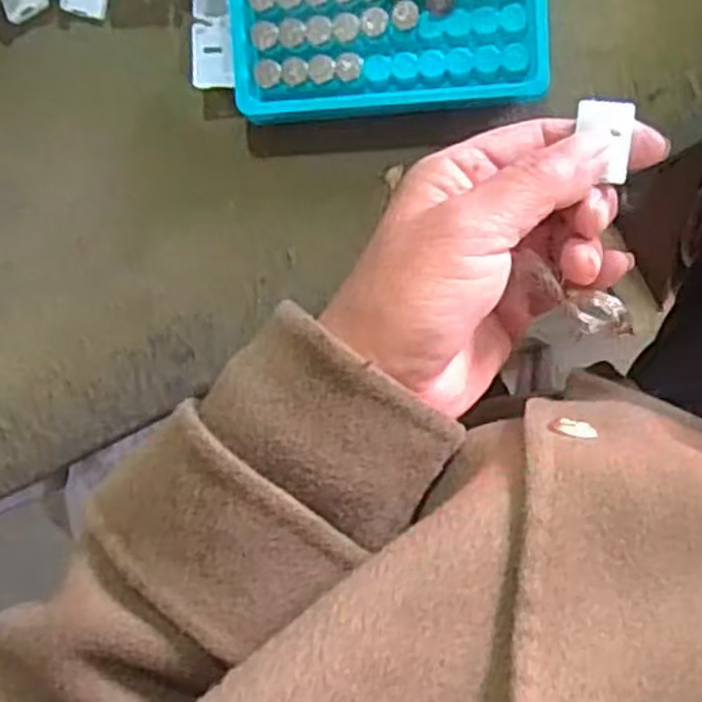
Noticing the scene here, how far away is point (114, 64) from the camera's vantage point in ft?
1.26

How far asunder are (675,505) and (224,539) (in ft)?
0.46

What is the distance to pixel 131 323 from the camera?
0.39 m

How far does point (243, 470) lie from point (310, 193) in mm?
150

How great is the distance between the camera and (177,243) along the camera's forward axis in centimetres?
38.3

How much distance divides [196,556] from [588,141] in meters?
0.18

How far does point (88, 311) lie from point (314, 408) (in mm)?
173

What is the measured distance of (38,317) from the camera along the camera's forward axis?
397 mm

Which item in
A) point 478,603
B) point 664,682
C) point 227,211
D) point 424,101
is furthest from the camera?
point 227,211

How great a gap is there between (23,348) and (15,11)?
0.482ft

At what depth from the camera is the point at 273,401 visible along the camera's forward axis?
0.26 m

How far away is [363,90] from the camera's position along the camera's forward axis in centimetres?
34.4

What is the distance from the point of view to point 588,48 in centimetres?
33.3

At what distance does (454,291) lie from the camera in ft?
0.83

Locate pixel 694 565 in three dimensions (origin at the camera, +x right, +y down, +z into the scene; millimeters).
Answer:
(99, 62, 222)

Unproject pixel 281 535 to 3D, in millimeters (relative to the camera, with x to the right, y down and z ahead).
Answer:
(-21, 58, 261)

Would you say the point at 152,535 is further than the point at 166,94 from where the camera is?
No

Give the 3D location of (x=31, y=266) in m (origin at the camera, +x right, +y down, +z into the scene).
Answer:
(-0.142, -0.038, 0.398)

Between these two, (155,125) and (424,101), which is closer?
(424,101)

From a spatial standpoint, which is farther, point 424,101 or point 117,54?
point 117,54

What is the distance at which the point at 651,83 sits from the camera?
1.076 ft

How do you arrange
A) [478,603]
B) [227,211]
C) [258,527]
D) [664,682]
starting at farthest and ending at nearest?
1. [227,211]
2. [258,527]
3. [478,603]
4. [664,682]

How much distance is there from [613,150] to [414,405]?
4.30 inches
